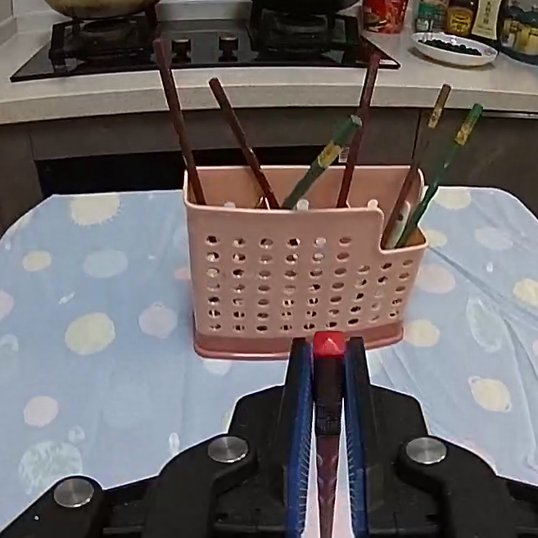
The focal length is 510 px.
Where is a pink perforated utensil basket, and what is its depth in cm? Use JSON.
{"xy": [273, 278], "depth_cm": 36.6}
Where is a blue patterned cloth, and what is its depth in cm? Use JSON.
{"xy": [73, 367], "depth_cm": 36.7}
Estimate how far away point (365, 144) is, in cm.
93.1
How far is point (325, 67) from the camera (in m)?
0.922
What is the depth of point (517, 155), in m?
1.028
